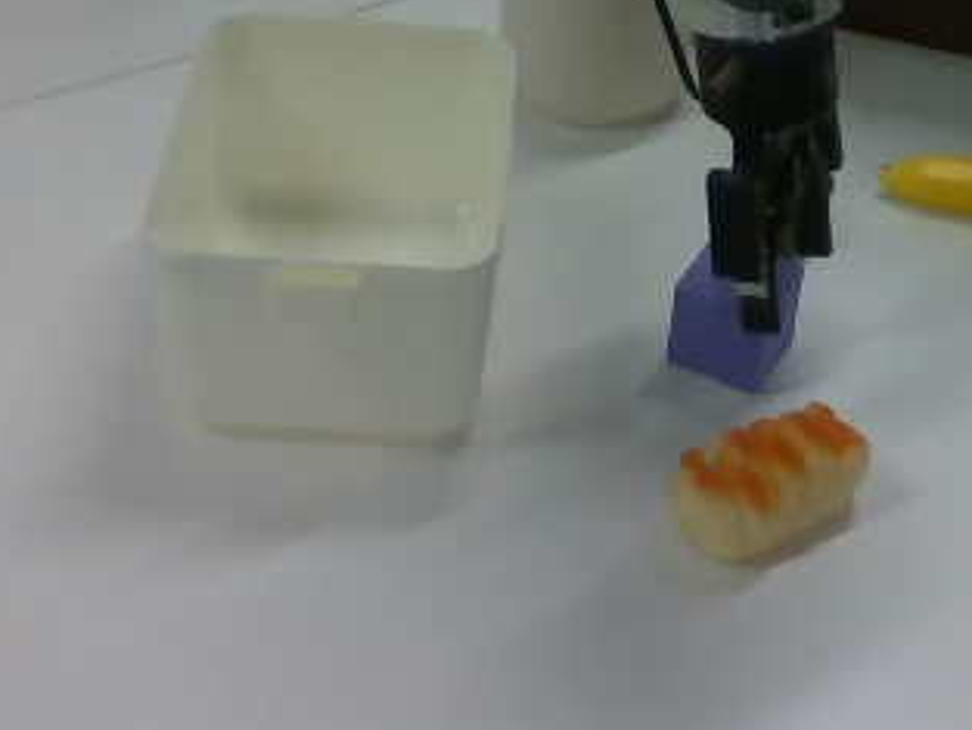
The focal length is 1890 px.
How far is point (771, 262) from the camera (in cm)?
99.9
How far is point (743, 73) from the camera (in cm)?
97.7
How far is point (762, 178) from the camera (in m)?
0.99
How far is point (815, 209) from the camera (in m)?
1.09
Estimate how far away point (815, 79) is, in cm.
98.5
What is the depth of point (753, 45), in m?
1.01
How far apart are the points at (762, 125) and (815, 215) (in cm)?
12.3
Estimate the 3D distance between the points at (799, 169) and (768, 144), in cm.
2.7
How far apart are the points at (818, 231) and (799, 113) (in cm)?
13.0
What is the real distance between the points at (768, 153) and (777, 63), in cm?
5.1
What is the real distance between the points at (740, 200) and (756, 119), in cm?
4.5
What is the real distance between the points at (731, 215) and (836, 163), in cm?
13.0
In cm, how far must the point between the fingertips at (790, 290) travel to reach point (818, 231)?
4.6
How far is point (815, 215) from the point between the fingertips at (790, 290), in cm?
5.0
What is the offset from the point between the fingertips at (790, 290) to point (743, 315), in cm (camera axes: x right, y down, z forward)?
-2.9, 0.8, -5.0
